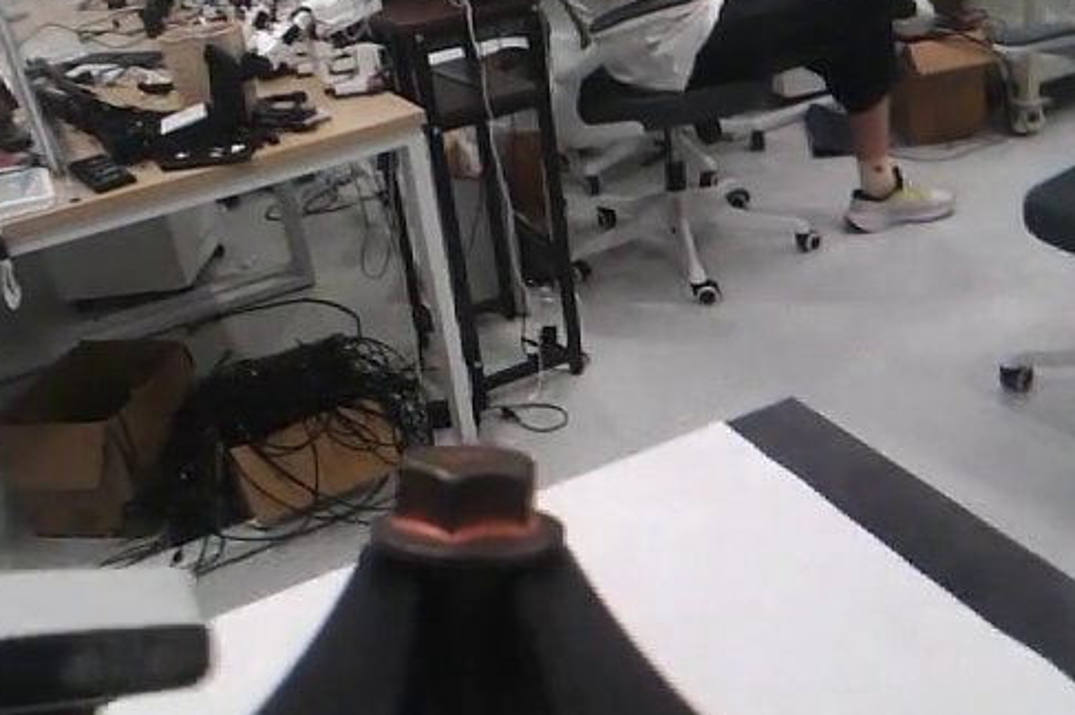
the cardboard box at (80, 440) width, estimated: 0.3 m
the cardboard box at (80, 440) depth from viewpoint: 2.1 m
